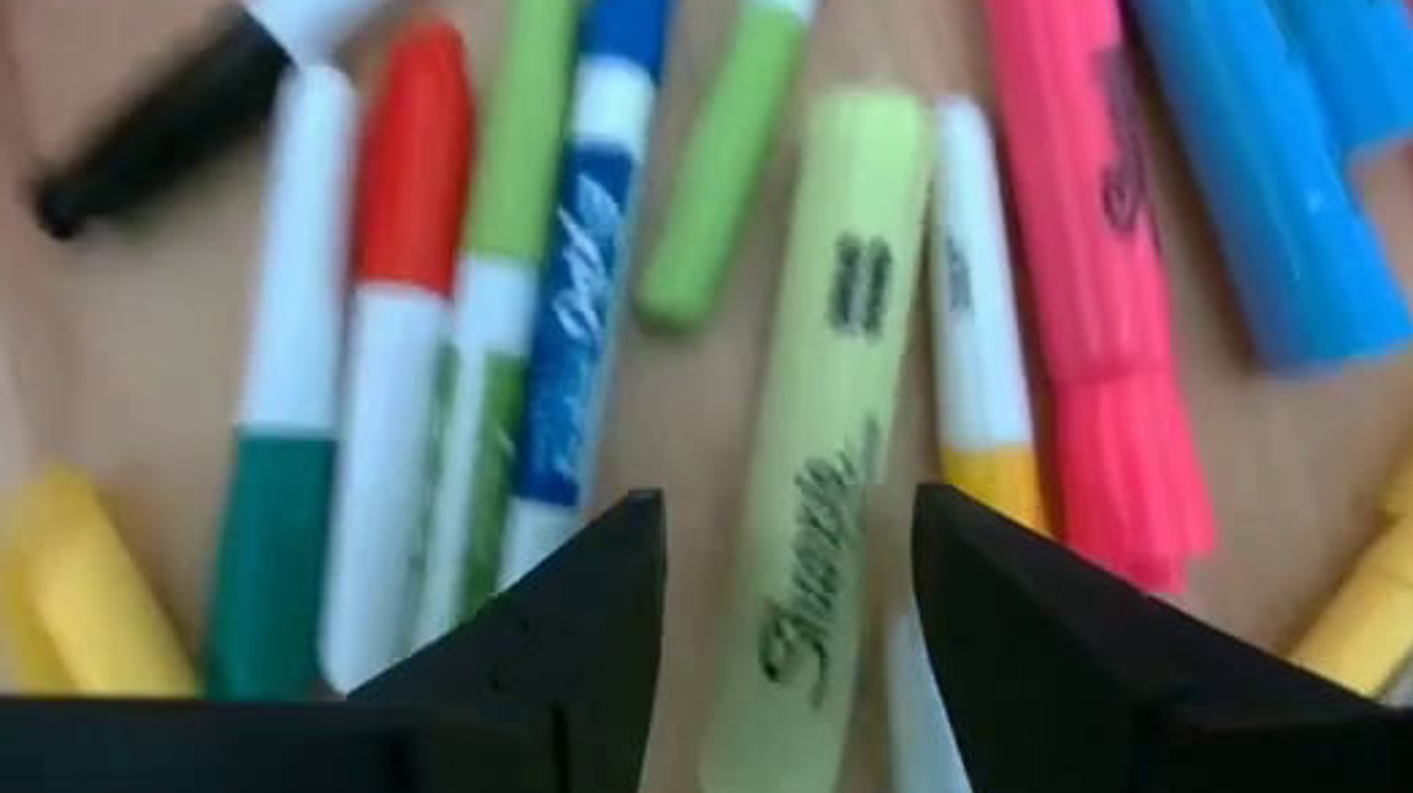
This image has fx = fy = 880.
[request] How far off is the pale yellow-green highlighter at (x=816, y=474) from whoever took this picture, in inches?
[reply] 4.4 inches from the camera.
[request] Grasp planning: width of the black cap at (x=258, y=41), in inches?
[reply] 0.5 inches or so.
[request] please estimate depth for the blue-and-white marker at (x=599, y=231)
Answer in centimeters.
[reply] Estimated at 12.0 centimeters.
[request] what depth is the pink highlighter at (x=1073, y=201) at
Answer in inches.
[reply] I'd estimate 4.7 inches.
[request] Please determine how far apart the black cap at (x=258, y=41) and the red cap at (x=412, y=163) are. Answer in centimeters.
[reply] About 2.7 centimeters, straight-line.
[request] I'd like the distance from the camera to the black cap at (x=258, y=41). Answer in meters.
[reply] Its depth is about 0.119 meters.
